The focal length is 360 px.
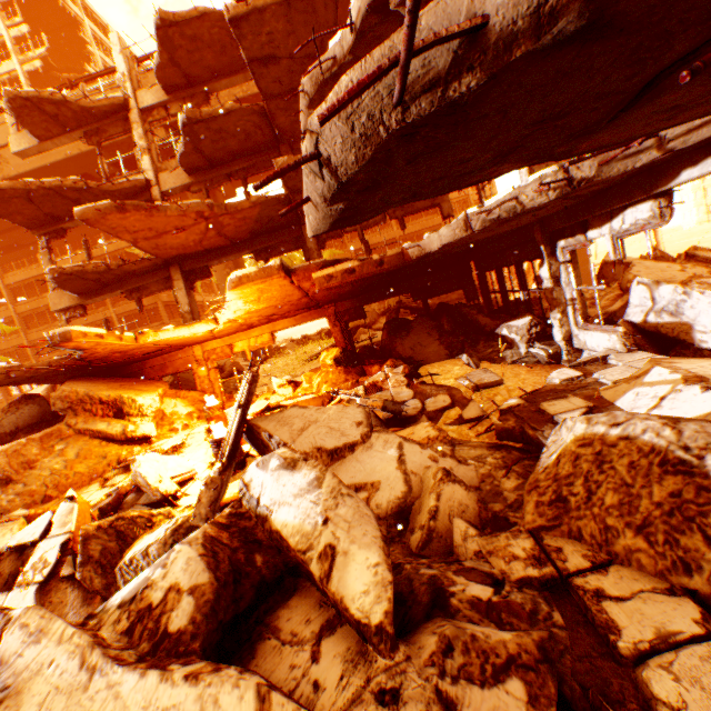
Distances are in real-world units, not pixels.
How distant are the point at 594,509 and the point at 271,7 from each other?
11.0m

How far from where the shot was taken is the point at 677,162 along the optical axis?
3.99m

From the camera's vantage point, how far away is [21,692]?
5.28 feet

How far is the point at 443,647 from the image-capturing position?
1743 millimetres

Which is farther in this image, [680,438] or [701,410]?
[701,410]

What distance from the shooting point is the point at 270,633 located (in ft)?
6.93

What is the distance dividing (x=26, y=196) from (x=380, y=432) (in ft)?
46.7

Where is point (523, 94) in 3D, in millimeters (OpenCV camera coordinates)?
(641, -992, 1354)

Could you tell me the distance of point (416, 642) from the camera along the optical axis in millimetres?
1806

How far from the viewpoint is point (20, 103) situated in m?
11.7

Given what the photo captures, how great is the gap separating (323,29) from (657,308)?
32.0 ft

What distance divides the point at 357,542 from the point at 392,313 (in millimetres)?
13253

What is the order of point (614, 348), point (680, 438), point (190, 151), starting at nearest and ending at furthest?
point (680, 438) → point (614, 348) → point (190, 151)

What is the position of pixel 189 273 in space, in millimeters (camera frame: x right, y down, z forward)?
(-6055, -2977, 12961)

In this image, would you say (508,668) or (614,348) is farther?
(614,348)

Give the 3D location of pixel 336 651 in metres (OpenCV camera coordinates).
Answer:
(-0.10, 1.59, 1.91)

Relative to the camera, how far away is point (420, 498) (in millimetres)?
3715

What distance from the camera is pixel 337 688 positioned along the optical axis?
1.71 m

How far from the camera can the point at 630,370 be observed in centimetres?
521

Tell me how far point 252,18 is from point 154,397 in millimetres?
9900

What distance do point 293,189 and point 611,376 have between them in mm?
8855

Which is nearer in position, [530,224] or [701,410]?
[701,410]

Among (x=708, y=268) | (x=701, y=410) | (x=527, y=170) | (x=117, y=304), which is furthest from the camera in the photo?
(x=117, y=304)
